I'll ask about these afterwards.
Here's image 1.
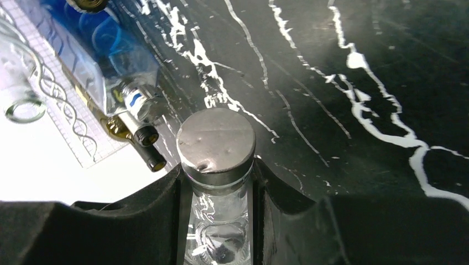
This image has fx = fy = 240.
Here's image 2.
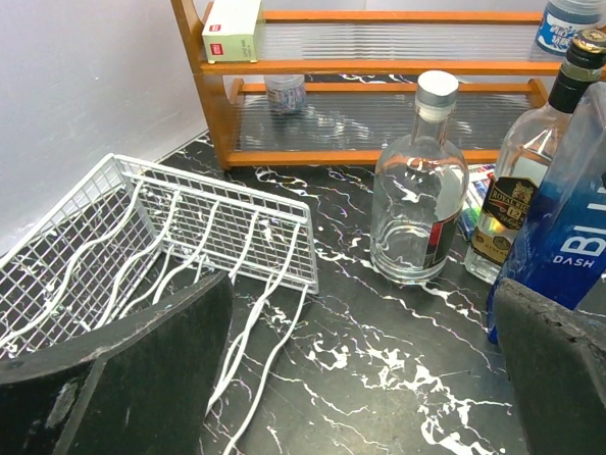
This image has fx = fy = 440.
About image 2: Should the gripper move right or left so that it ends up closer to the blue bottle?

right

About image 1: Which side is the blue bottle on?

left

